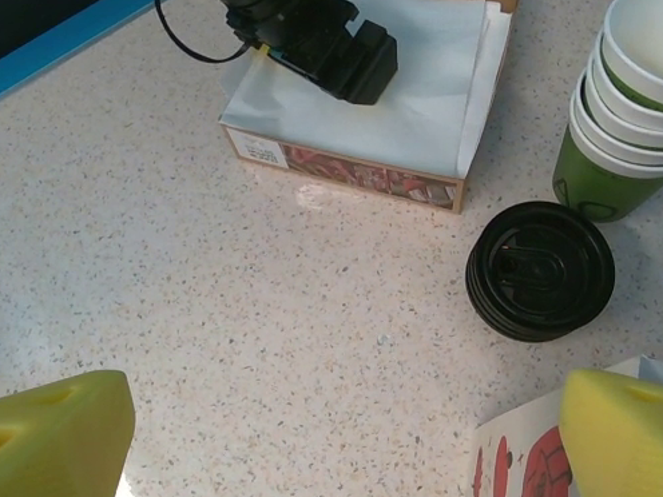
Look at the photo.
What distance lies between the napkin box at x=349, y=159 and the tips of the gripper? Answer in a sentence.
The napkin box at x=349, y=159 is located 12.8in from the end effector's fingertips.
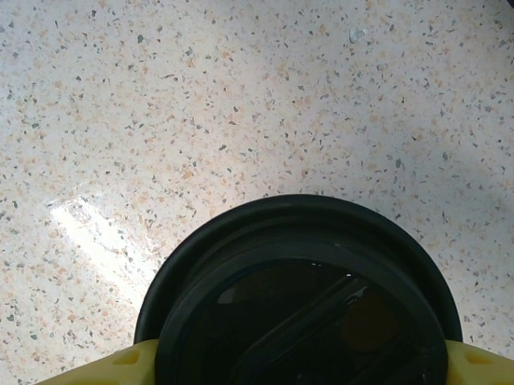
What distance lies between the takeout coffee at x=297, y=280 and the tips of the gripper? Answer in a sentence.
The takeout coffee at x=297, y=280 is located 1.0in from the end effector's fingertips.
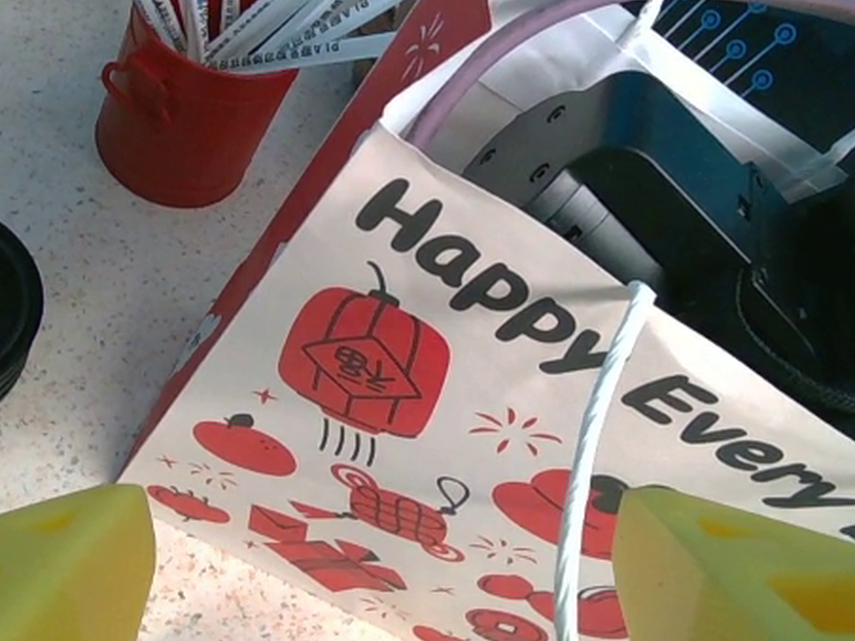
What distance lies between the bag at x=487, y=426 and the tips of the gripper? Answer in a sentence.
The bag at x=487, y=426 is located 4.5in from the end effector's fingertips.
